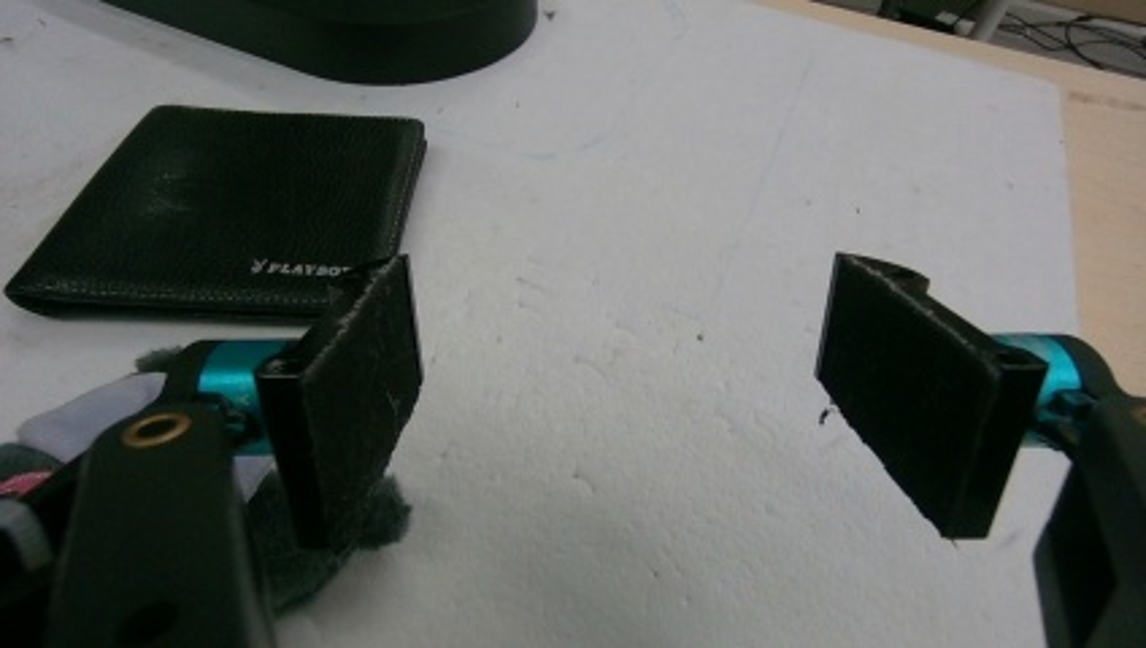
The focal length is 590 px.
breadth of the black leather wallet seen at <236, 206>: 4 inches
